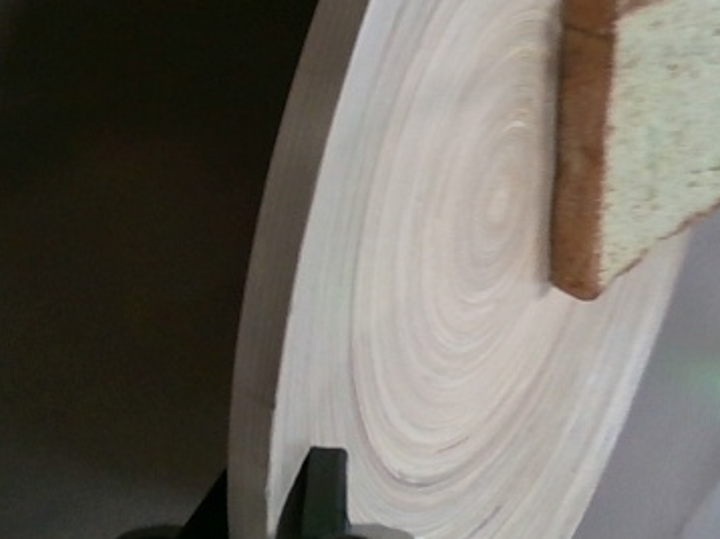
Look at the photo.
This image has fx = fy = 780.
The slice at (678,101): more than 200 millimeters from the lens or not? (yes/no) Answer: Yes.
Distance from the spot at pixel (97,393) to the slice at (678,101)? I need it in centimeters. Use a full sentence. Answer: Measured in 3D, the distance from the slice at (678,101) to the spot at pixel (97,393) is 20 centimeters.
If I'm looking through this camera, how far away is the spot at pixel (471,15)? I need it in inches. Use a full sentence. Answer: The spot at pixel (471,15) lies at roughly 7 inches from the camera.
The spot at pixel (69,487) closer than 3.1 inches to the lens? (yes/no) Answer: No.
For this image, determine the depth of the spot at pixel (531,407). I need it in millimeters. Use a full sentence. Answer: Measured from the camera, the spot at pixel (531,407) is 289 millimeters away.
